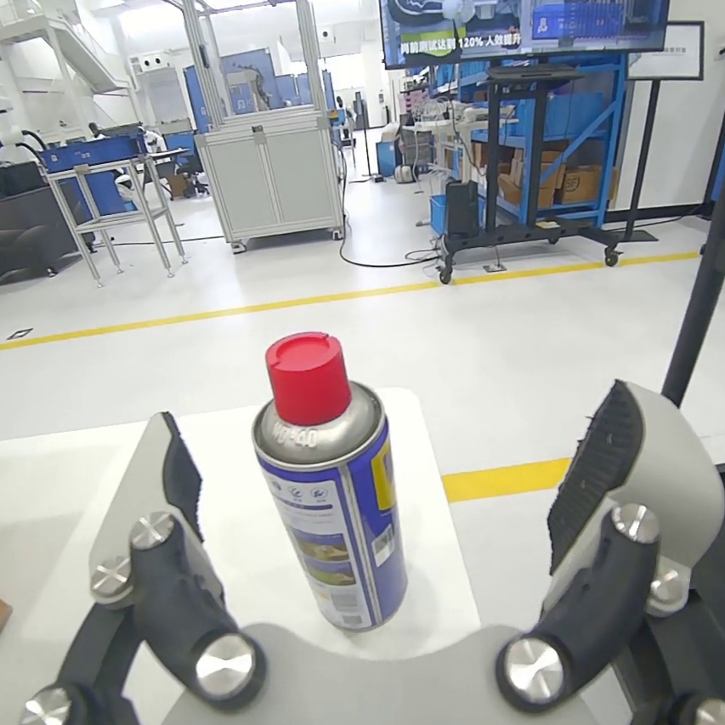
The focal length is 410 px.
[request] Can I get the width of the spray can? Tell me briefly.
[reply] Width-wise, the spray can comes in at 2.2 inches.
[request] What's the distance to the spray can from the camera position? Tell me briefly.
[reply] The scene depth at the spray can is 7.0 inches.
